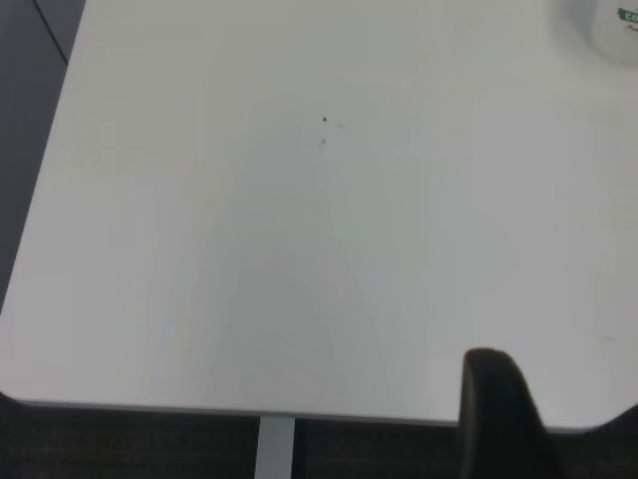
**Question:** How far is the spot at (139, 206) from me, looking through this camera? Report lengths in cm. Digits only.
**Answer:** 53.3

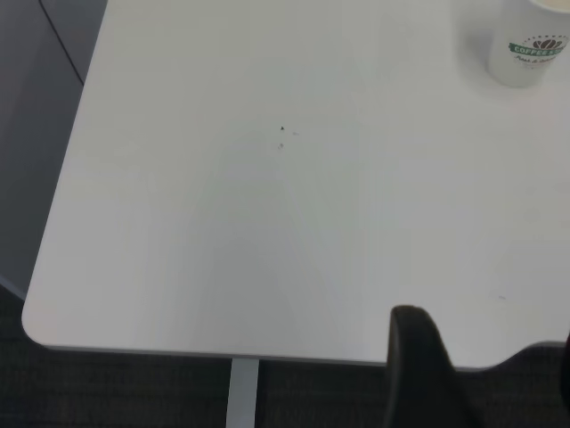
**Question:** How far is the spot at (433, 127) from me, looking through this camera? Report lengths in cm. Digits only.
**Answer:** 55.8

